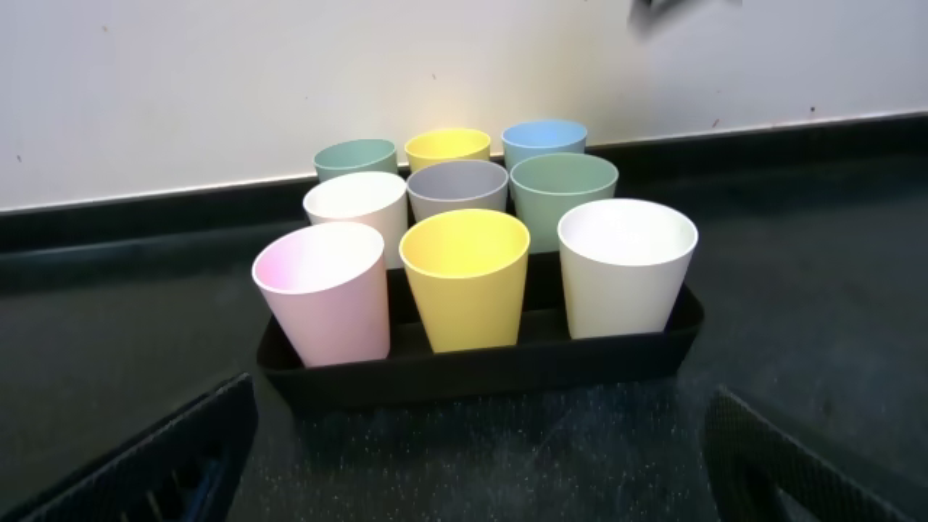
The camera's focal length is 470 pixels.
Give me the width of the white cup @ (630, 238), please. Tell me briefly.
Approximately 6.4 cm.
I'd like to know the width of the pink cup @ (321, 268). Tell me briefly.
Looks like 6.6 cm.
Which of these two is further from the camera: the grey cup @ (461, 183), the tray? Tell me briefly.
The grey cup sits farther back.
